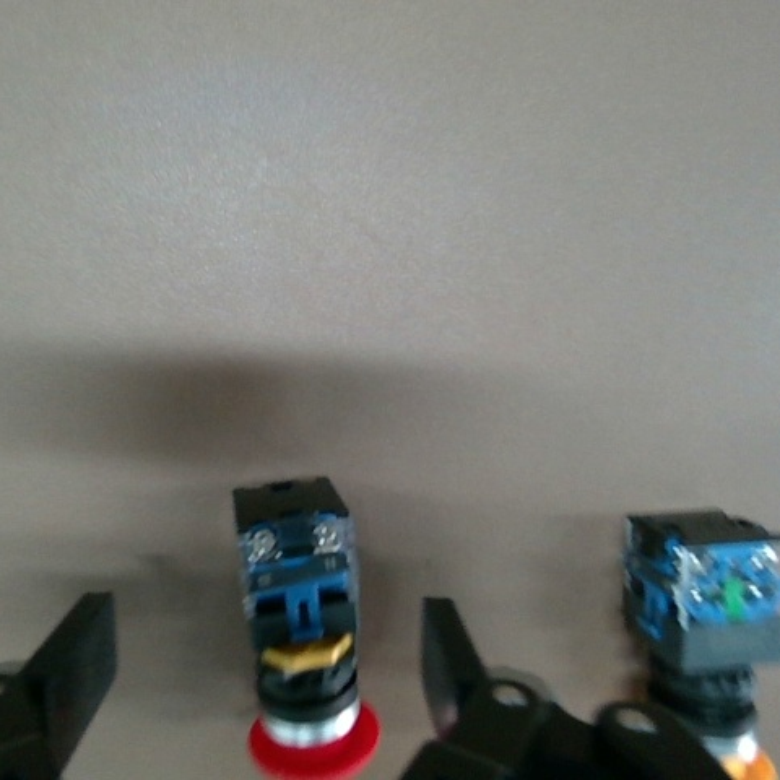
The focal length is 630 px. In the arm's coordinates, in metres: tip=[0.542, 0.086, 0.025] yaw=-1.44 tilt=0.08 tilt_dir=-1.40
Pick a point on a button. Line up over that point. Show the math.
Button: pixel (298, 652)
Spot straight below the gripper: (273, 621)
Error right in the image ≈ 0.006 m
Error up in the image ≈ -0.008 m
Image right, in the arm's axes = (cos(yaw), sin(yaw)) = (cos(-1.44), sin(-1.44)) = (0.130, -0.991)
Image up, in the arm's axes = (-sin(yaw), cos(yaw)) = (0.991, 0.130)
Move = error right * image right + error up * image up = 0.006 * (0.130, -0.991) + (-0.008) * (0.991, 0.130) = (-0.007, -0.007) m
New position = tip + move = (0.542, 0.086) + (-0.007, -0.007) = (0.535, 0.079) m
Distance to move = sqrt((-0.007)^2 + (-0.007)^2) = 0.010 m
Lined up to begin with (within 0.02 m)? 0.010 < 0.02, so yes
